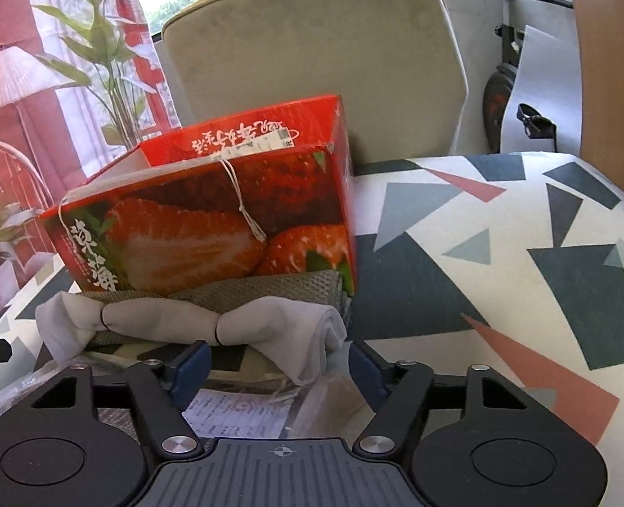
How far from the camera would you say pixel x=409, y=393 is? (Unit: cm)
The camera is 7.6cm from pixel x=409, y=393.
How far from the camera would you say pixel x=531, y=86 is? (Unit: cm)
The camera is 89.4cm from pixel x=531, y=86.
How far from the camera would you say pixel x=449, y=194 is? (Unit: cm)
The camera is 38.6cm from pixel x=449, y=194.
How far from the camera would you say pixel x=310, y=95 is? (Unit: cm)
The camera is 44.5cm from pixel x=310, y=95.
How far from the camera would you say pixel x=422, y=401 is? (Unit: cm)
The camera is 7.3cm from pixel x=422, y=401.
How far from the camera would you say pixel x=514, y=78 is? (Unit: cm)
The camera is 102.2cm from pixel x=514, y=78.
